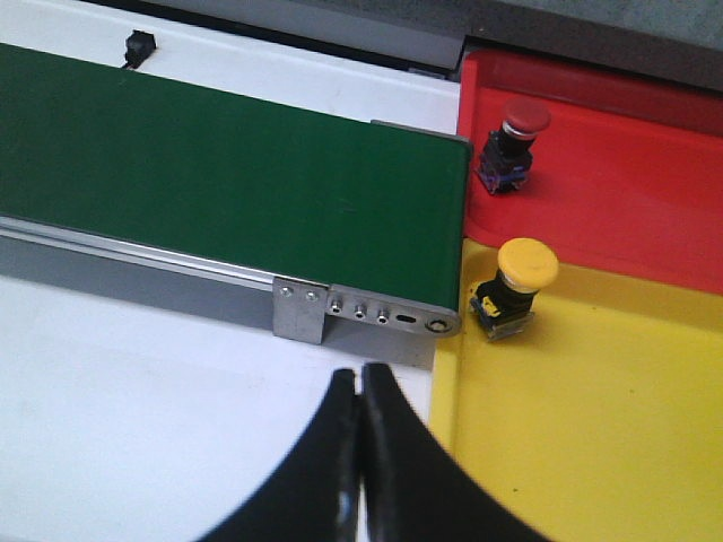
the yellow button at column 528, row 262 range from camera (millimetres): 343
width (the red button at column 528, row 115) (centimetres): 3.4
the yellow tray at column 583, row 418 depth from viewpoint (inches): 14.4
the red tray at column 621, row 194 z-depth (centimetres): 49.8
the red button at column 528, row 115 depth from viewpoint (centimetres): 42.9
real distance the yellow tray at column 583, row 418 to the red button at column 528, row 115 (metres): 0.223
